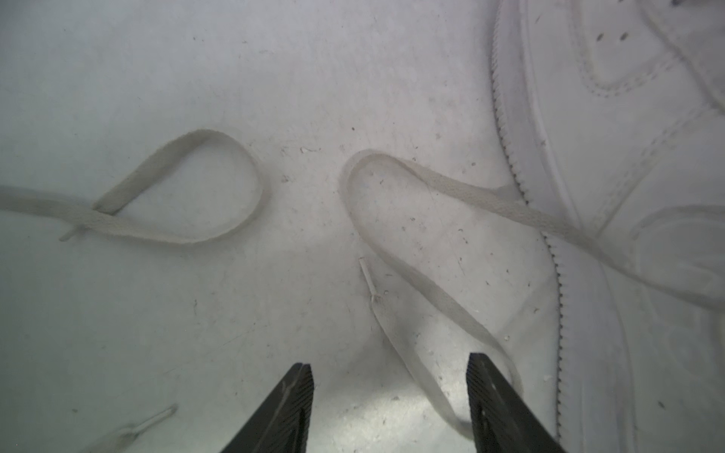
* **fingertips → the shoe at [610, 73] (cm):** 12.3
